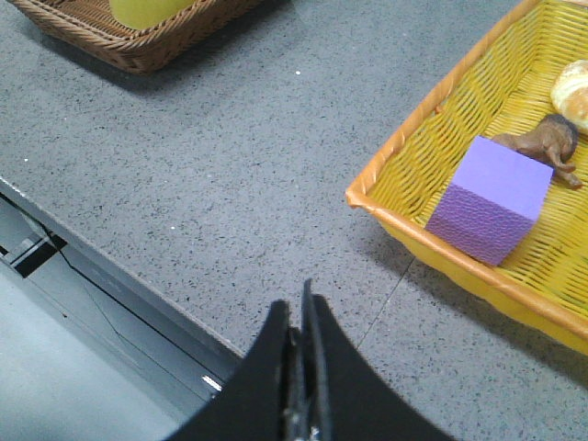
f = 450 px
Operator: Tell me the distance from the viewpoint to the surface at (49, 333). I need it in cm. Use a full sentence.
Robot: From the lens, the surface at (49, 333) is about 114.2 cm away.
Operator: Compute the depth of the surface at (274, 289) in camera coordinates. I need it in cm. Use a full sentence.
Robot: Relative to the camera, the surface at (274, 289) sits at a depth of 34.3 cm.
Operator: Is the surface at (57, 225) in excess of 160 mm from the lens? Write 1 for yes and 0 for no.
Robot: 1
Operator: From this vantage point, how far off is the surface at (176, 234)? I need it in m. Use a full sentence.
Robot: The range from the camera to the surface at (176, 234) is 0.372 m.
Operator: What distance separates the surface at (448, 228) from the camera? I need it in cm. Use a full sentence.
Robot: Seen from the camera, the surface at (448, 228) lies at a depth of 33.8 cm.
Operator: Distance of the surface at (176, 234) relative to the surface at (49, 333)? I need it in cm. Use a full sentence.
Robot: A straight line from the surface at (49, 333) to the surface at (176, 234) would be 96.8 cm long.
